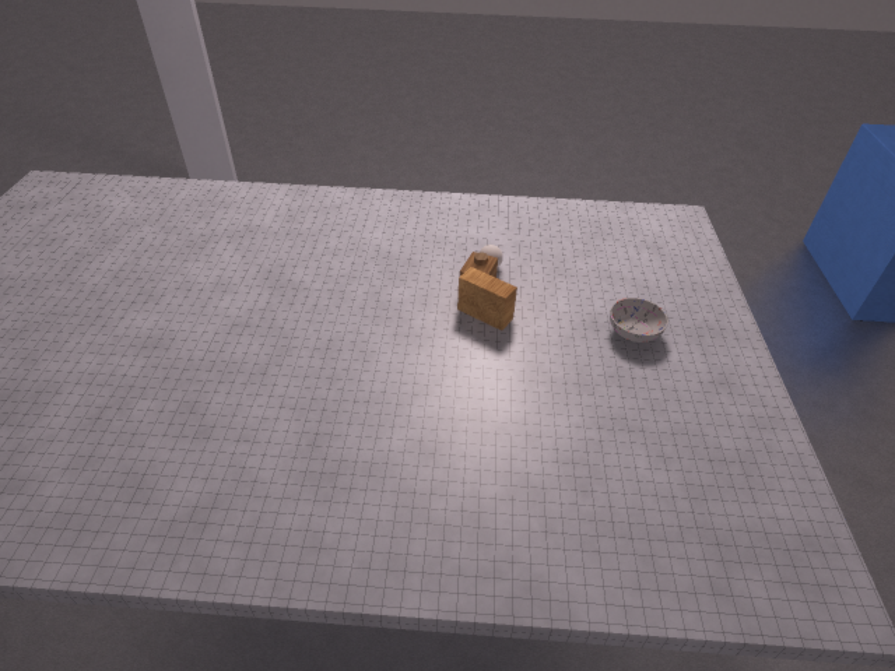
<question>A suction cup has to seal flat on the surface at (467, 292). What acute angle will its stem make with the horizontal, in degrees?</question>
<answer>0 deg</answer>
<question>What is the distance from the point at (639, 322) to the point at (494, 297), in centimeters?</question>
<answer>24.0 cm</answer>
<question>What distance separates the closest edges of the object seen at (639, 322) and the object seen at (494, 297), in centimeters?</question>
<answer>14.5 cm</answer>
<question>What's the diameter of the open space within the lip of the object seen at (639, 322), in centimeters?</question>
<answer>8.2 cm</answer>
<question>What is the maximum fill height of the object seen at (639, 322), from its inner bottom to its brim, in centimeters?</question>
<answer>2.8 cm</answer>
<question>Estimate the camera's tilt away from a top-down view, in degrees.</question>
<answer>47 deg</answer>
